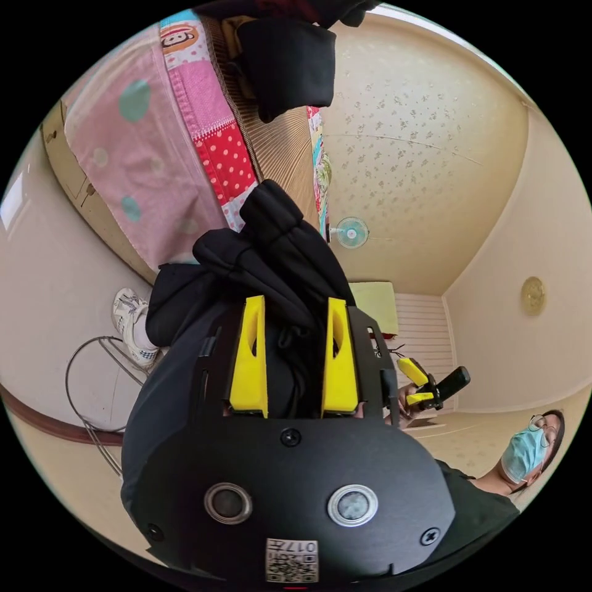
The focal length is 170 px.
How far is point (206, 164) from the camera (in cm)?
19.2
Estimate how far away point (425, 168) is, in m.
1.21
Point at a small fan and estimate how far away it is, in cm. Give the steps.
Location: (352, 233)
Opposite edges: (341, 220), (360, 246)
Apparent size = √((360 - 341)² + (246 - 220)²) = 32 px
Physical size ≈ 37.5 cm
Distance from the camera = focal length · physical size / apparent size = 170 · 37.5 / 32 = 199.2 cm
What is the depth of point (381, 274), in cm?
285.5
